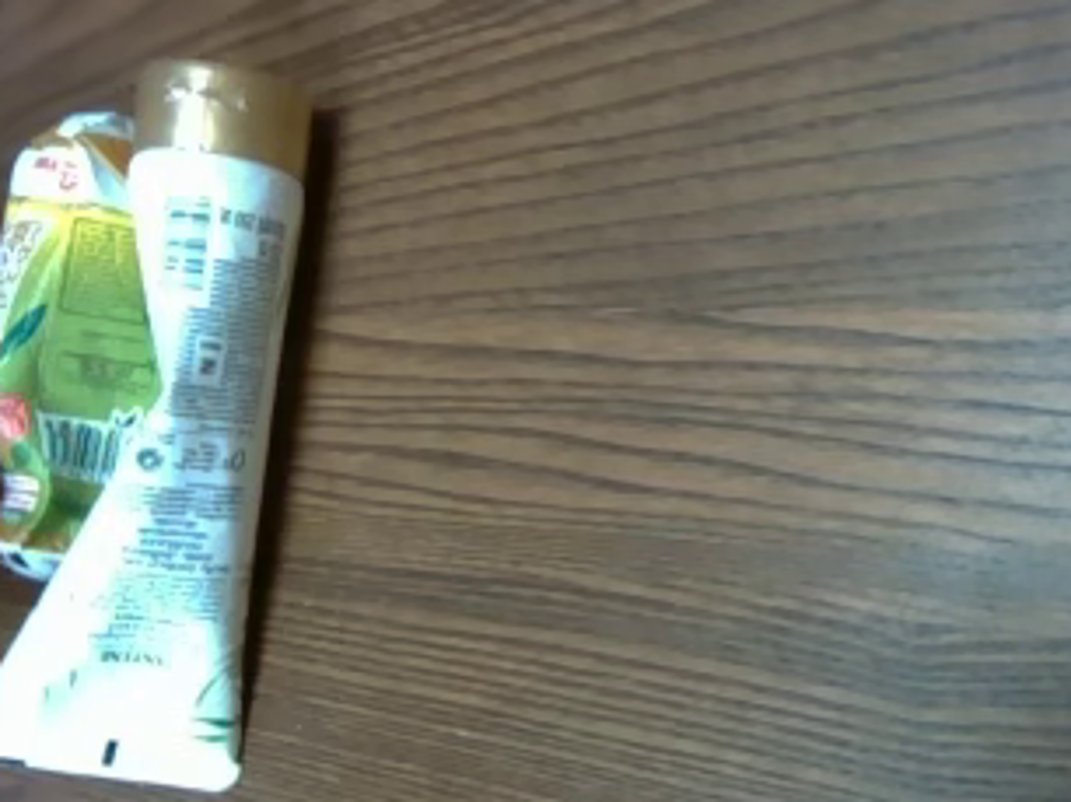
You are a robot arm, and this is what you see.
Q: quick one: does the gold cap at (229, 110) move right or left to get to the packet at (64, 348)?
A: Left
Q: To drag the gold cap at (229, 110) across to the packet, does it go up or down in the image?
A: Down
Q: Is the gold cap at (229, 110) too big across to fit between gripper fingers set to 0.53 inches?
A: Yes
